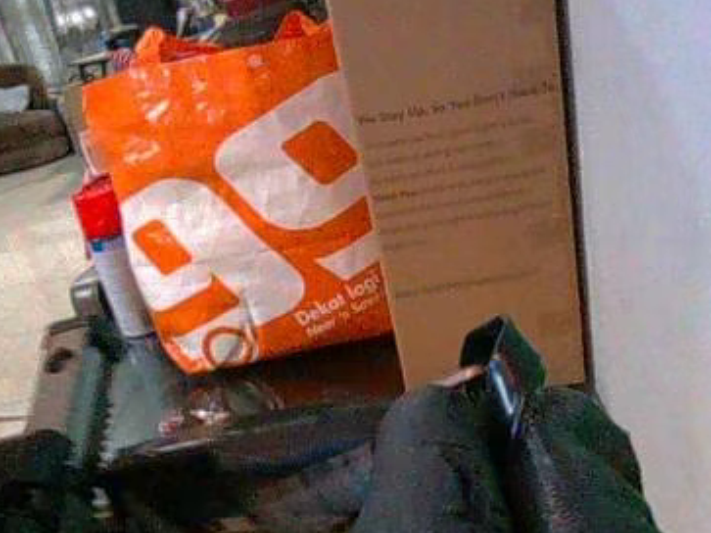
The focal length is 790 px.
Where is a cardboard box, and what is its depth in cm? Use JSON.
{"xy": [441, 8], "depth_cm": 55.3}
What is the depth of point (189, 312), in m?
0.801
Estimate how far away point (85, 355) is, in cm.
14.7
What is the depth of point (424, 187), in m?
0.609
